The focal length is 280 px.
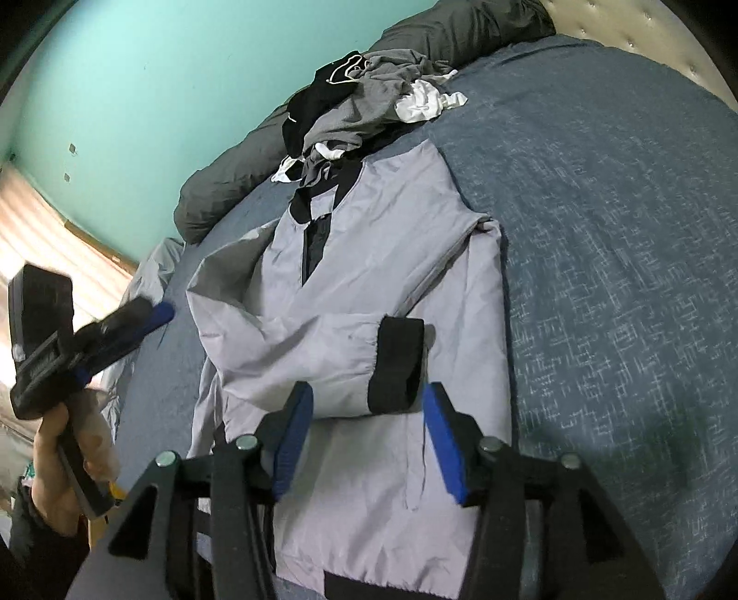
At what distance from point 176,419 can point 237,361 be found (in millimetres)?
355

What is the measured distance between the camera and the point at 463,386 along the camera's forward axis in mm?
184

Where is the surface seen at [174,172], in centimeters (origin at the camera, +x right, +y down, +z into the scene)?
(-93.8, -68.5, 100.4)

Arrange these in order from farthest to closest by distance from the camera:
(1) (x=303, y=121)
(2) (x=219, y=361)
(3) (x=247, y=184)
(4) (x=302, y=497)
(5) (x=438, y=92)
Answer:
(3) (x=247, y=184)
(1) (x=303, y=121)
(5) (x=438, y=92)
(2) (x=219, y=361)
(4) (x=302, y=497)

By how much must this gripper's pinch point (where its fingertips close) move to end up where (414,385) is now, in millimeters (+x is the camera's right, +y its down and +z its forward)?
(36, 20, 90)

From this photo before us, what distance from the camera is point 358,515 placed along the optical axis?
17.4 centimetres

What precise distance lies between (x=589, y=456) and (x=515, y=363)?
91 millimetres

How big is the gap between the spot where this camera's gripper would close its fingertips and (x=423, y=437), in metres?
0.08

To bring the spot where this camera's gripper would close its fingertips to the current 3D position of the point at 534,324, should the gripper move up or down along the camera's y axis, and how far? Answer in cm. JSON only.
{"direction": "up", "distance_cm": 2.9}

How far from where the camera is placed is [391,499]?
0.552ft

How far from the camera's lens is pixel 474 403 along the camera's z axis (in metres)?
0.17

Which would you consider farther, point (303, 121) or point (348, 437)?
point (303, 121)

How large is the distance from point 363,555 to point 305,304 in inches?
11.56

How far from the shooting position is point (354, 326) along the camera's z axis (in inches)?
11.36

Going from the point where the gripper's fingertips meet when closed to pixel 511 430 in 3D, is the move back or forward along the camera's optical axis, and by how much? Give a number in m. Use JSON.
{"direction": "forward", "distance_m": 0.027}

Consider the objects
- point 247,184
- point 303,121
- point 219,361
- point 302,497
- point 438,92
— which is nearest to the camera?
point 302,497

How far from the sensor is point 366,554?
0.15m

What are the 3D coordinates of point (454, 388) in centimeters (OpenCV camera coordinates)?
(6.1, 5.2, 18.9)

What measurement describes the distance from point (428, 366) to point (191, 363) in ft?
1.85

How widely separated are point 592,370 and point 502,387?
67mm

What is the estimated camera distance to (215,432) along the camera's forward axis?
0.36 meters

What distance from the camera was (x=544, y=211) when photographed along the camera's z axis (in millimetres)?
231

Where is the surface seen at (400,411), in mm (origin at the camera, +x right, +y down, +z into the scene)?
(25, 76, 212)

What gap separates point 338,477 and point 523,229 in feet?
0.93

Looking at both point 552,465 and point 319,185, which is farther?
point 319,185

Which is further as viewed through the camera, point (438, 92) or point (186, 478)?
point (438, 92)

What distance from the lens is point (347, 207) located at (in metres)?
0.44
